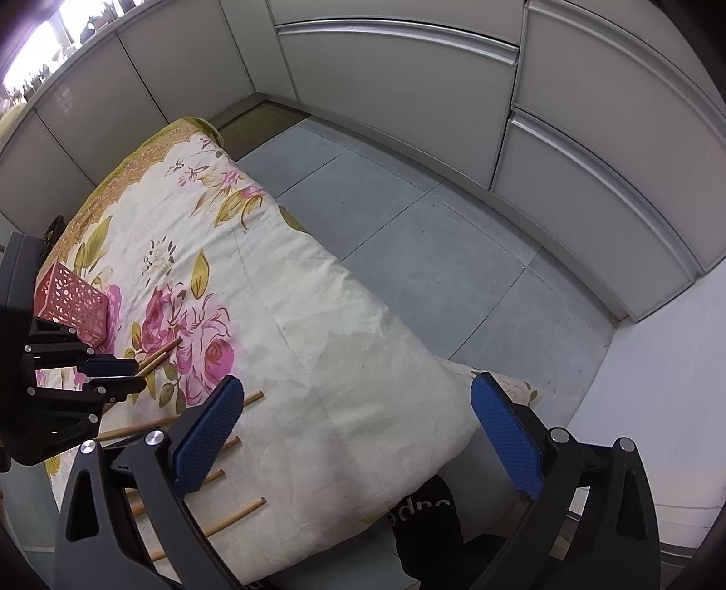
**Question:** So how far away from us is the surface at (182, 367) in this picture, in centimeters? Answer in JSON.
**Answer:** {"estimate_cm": 20.2}

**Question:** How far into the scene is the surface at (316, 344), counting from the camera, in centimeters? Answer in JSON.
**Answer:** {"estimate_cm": 19.1}

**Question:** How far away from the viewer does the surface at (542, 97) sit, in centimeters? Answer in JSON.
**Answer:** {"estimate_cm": 26.4}

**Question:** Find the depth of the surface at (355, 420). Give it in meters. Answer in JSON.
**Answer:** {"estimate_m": 0.165}

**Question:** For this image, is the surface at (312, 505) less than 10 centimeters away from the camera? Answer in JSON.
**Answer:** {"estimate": false}

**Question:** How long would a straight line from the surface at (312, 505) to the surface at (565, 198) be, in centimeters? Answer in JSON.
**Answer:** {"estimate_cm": 54.6}

